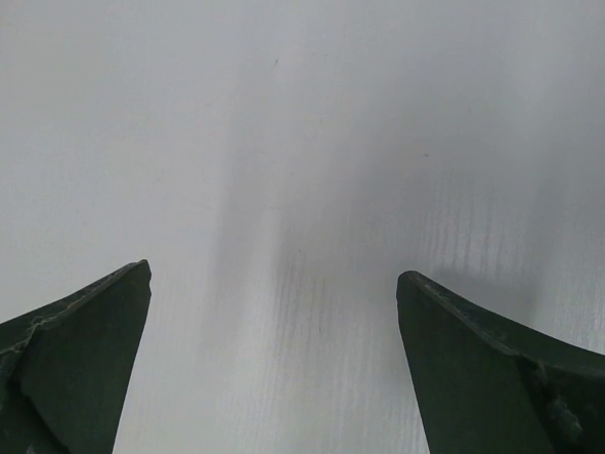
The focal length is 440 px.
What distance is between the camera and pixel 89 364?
4.01 inches

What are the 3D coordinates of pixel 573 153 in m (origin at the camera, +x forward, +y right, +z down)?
(0.165, 0.098, -0.027)

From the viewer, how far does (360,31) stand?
20.5 centimetres

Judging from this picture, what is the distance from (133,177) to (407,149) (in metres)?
0.16

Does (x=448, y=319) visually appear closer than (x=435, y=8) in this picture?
Yes

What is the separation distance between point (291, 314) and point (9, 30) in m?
0.33

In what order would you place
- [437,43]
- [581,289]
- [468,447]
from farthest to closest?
[437,43] > [581,289] > [468,447]

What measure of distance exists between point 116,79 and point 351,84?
0.16m

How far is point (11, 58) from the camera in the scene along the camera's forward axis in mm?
334

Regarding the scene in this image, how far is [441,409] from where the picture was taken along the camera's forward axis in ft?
0.36

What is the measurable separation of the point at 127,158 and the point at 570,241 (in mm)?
234

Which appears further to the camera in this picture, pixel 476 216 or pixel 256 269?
pixel 256 269

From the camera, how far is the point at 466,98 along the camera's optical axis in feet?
0.60

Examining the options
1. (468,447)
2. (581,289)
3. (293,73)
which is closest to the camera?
(468,447)

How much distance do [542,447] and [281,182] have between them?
0.542ft

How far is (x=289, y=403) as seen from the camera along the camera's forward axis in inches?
8.18

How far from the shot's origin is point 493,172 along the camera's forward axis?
176 millimetres

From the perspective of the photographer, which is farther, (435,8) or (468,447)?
(435,8)

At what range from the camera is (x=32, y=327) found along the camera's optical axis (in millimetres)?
87

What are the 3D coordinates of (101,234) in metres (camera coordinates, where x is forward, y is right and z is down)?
(0.273, -0.127, 0.005)

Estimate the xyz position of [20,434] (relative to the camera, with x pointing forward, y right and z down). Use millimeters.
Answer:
(74, -49, 36)

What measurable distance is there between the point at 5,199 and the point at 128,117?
139 mm

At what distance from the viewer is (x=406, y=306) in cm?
14.1
